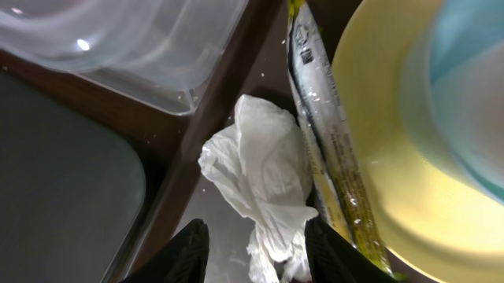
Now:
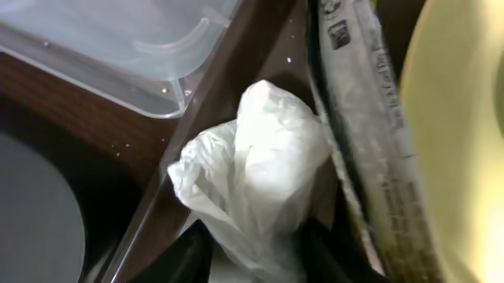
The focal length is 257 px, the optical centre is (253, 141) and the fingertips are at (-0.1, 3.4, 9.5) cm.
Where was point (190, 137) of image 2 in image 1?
[200, 131]
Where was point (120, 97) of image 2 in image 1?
[149, 101]
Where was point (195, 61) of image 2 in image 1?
[200, 78]
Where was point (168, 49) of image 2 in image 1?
[182, 72]
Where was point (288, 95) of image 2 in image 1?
[266, 102]
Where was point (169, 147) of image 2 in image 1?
[185, 137]
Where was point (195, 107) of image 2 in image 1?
[201, 110]
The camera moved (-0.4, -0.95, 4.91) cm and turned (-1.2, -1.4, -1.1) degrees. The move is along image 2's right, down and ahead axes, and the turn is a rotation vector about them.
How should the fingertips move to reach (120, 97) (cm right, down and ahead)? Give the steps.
Same point in image 1: (149, 101)
Lens distortion: small
Corrected for the turn = (149, 101) rotated by (1.2, 1.4, 1.1) degrees = (157, 94)
Shift in x = 157 − 120 = 37 px
Pixels from centre = 157 − 253 = -96 px
Depth = (focal length × move right − pixels from centre × move ahead) / shift = (257 × (-0.4) − (-96) × 4.91) / 37 = (-102.8 − (-471.36)) / 37 = 368.56 / 37 = 10.0 cm
Right of the camera = (x − centre x) × depth / focal length = (120 − 253) × 10.0 / 257 = -5.2 cm
Down from the camera = (y − centre y) × depth / focal length = (97 − 141) × 10.0 / 257 = -1.7 cm
From the fingertips = (right, down, depth) − fingertips = (-5.2, -1.7, 10.0) − (-0.1, 3.4, 9.5) = (-5.1, -5.1, 0.5) cm
Would the fingertips close on that exact spot? no
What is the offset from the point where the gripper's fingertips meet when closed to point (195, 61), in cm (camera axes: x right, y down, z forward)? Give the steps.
Same point in image 1: (200, 78)
Lens distortion: small, but the shift is too small to rely on once the turn is undone
Depth ≈ 9.9 cm
Right of the camera = (x − centre x) × depth / focal length = (195 − 253) × 9.9 / 257 = -2.2 cm
Down from the camera = (y − centre y) × depth / focal length = (61 − 141) × 9.9 / 257 = -3.1 cm
From the fingertips = (right, down, depth) − fingertips = (-2.2, -3.1, 9.9) − (-0.1, 3.4, 9.5) = (-2.1, -6.5, 0.4) cm
Would the fingertips close on that exact spot? no
